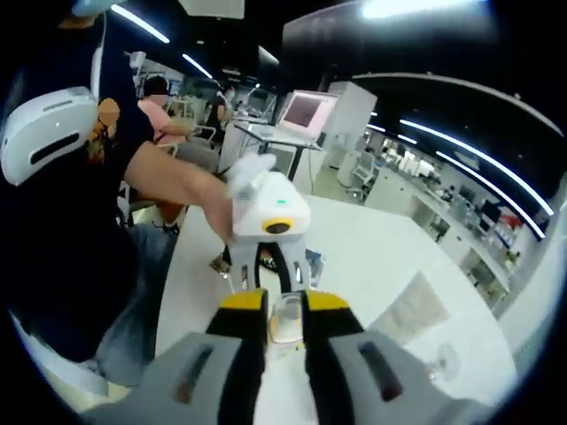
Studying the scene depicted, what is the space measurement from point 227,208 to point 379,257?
46.6cm

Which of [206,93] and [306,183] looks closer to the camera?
[306,183]

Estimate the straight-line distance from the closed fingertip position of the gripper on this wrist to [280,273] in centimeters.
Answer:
7.5

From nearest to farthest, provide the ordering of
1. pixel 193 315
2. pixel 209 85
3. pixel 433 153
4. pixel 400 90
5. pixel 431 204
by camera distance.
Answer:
pixel 193 315 → pixel 431 204 → pixel 400 90 → pixel 433 153 → pixel 209 85

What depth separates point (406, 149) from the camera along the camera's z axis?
3966mm

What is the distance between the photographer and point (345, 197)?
124.15 inches

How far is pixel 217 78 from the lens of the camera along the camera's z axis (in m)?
4.088

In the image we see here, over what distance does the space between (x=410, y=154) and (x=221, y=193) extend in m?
5.207

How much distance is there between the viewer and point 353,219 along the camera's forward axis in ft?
2.184

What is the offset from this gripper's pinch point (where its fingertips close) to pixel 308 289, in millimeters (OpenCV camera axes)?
(17, 31, 60)

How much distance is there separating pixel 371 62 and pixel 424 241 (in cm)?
353.8

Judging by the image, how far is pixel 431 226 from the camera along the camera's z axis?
2.407 meters

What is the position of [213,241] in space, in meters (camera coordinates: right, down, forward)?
(-0.142, 0.064, 0.357)

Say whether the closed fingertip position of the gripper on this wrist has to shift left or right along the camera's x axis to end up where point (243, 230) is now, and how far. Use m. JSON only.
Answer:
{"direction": "left", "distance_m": 0.048}

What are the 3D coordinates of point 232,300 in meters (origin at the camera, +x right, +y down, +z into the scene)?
(-0.029, 0.052, 0.095)

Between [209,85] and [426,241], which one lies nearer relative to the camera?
[426,241]

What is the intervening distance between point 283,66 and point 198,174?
0.973 m

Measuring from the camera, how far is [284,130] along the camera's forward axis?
874 mm

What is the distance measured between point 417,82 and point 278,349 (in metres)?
3.954

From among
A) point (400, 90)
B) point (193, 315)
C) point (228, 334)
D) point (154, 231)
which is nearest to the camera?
point (228, 334)

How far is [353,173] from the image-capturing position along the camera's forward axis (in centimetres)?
342.5

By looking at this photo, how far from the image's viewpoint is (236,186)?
0.159 meters

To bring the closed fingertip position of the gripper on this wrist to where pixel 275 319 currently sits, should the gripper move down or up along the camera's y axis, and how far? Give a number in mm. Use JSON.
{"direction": "down", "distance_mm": 27}

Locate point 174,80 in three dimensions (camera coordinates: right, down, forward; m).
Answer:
(-3.143, -3.786, 3.758)

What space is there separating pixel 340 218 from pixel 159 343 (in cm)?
62.0

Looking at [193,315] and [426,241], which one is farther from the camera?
[426,241]

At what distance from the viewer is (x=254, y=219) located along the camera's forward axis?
0.514 ft
